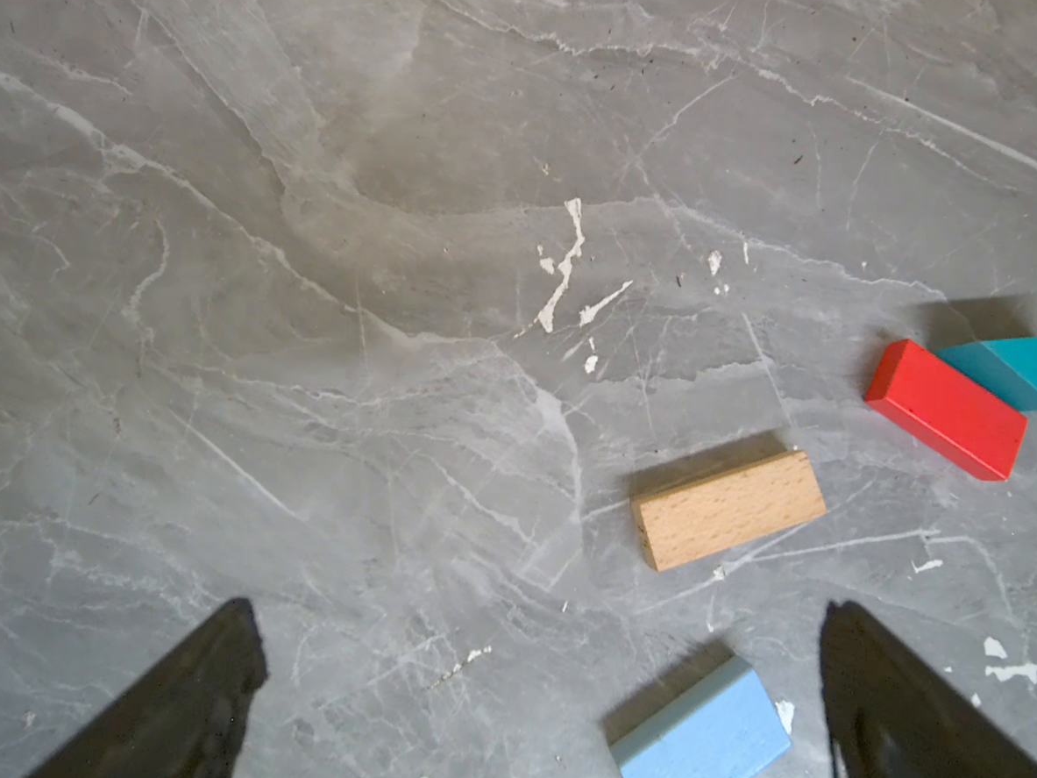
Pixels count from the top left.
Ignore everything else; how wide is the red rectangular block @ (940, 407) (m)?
0.032 m.
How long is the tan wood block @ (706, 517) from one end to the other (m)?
0.075 m.
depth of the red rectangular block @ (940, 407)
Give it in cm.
24.9 cm.
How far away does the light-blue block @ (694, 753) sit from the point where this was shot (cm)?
20.8 cm.
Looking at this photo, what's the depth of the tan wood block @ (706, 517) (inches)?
9.0 in.
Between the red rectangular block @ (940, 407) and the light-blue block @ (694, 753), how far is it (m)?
0.163 m.
